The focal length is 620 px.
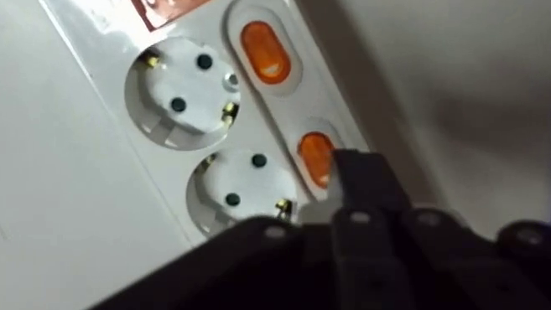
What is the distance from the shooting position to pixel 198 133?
21.8cm

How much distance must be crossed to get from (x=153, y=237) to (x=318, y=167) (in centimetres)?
9.4

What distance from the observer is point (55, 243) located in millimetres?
274

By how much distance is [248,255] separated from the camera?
11.3cm

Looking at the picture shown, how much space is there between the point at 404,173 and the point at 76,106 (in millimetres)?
136

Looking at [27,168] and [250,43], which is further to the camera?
[27,168]

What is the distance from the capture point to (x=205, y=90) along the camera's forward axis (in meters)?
0.213

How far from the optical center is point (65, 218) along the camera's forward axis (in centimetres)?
26.9

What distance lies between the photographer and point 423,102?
0.780ft

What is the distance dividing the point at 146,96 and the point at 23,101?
0.069 metres

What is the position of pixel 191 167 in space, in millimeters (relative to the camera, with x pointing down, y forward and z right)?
(4, 216, -30)

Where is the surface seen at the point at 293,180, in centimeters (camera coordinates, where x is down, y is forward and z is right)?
(0.9, 21.6, 0.6)

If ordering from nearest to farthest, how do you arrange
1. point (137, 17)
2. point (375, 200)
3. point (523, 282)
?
point (523, 282), point (375, 200), point (137, 17)

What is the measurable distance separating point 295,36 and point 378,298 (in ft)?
0.400

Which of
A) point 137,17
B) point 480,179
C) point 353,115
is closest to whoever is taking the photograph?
point 137,17

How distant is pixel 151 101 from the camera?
21.6 cm

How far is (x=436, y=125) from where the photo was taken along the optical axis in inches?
9.48

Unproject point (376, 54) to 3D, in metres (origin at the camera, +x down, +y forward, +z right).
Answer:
(-0.038, 0.232, 0.038)

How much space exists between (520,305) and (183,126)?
14.5 cm

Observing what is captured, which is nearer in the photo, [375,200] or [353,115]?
[375,200]

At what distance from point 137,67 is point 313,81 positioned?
0.060 meters

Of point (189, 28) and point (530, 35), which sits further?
point (530, 35)

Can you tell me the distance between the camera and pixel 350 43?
9.08 inches
